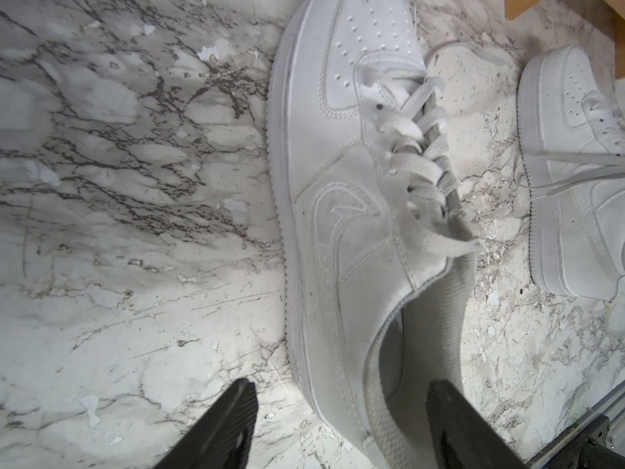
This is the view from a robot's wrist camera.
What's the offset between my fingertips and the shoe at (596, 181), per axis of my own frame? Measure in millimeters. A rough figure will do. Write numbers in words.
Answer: right two hundred sixty-seven millimetres, up thirteen millimetres and forward two hundred thirteen millimetres
